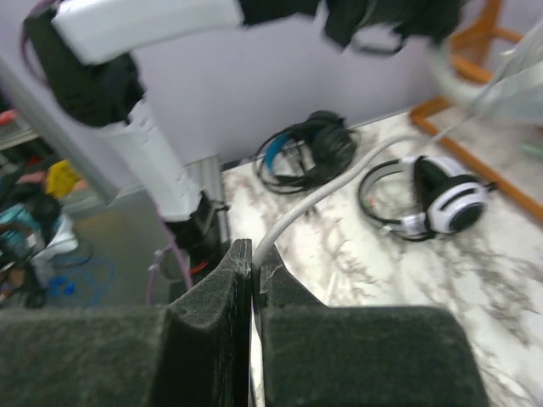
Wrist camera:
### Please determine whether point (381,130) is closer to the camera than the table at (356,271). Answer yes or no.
no

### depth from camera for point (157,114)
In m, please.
0.753 meters

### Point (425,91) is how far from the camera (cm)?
83.8 centimeters

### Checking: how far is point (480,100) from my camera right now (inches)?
12.8 inches

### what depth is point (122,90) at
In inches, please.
15.1 inches

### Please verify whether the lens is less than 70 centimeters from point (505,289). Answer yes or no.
yes

